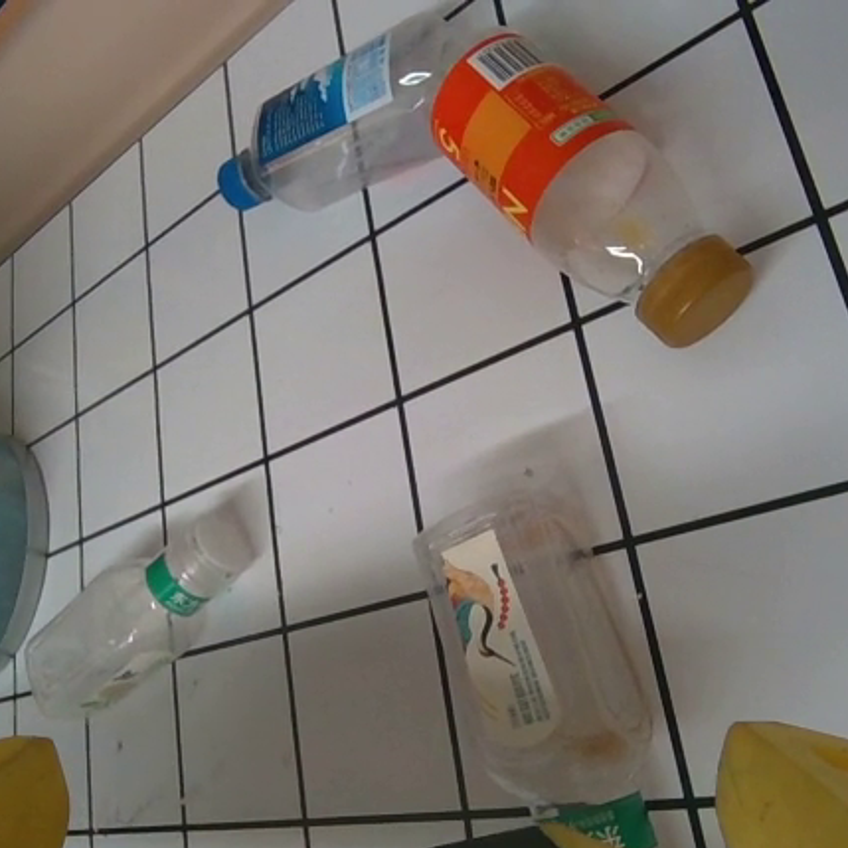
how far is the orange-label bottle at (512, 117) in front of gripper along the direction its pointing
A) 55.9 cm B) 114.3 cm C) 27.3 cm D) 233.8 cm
C)
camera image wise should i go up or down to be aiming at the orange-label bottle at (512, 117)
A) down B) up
B)
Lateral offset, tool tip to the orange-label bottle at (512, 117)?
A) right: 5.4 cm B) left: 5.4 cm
A)
